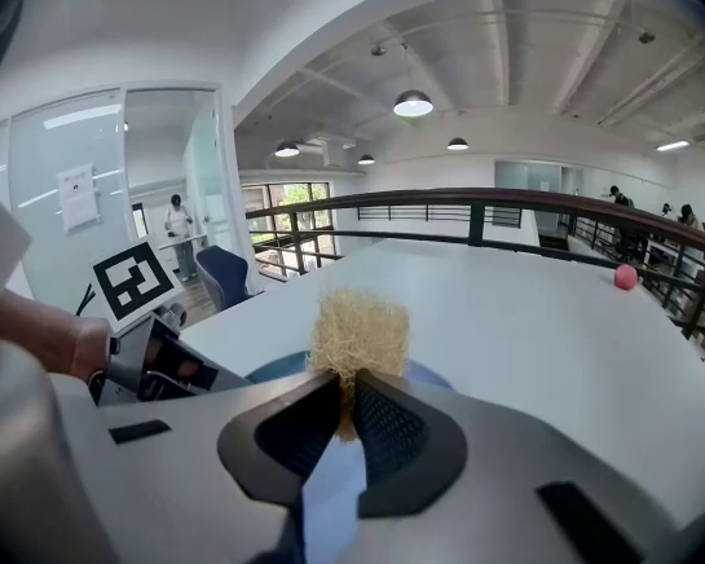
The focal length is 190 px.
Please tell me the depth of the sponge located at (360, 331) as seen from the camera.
11.1 centimetres.
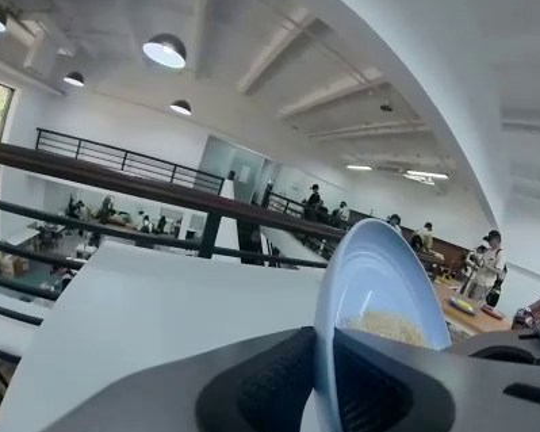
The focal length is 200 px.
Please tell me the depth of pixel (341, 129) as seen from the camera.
557.7 centimetres.
